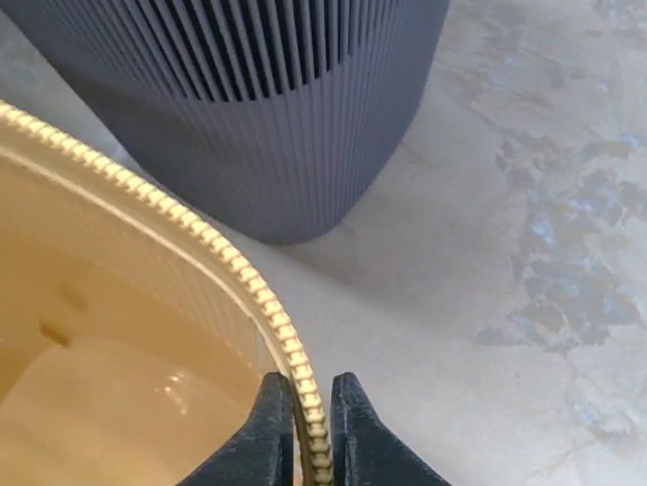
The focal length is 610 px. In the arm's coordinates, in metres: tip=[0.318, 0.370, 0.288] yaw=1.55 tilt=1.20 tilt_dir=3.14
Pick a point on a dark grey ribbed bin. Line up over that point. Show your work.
Dark grey ribbed bin: pixel (247, 75)
Going straight down, the gripper lands at: (338, 465)
Gap right in the image ~ -0.031 m
Gap up in the image ~ 0.139 m
Image right, in the arm's axes = (cos(yaw), sin(yaw)) = (cos(1.55), sin(1.55)) = (0.021, 1.000)
Image up, in the arm's axes = (-sin(yaw), cos(yaw)) = (-1.000, 0.021)
Move = gap right * image right + gap up * image up = -0.031 * (0.021, 1.000) + 0.139 * (-1.000, 0.021) = (-0.140, -0.028) m
New position = tip + move = (0.318, 0.370) + (-0.140, -0.028) = (0.178, 0.342) m
Distance to move = sqrt((-0.140)**2 + (-0.028)**2) = 0.143 m
Lined up to begin with (within 0.02 m)? 0.143 >= 0.02, so no
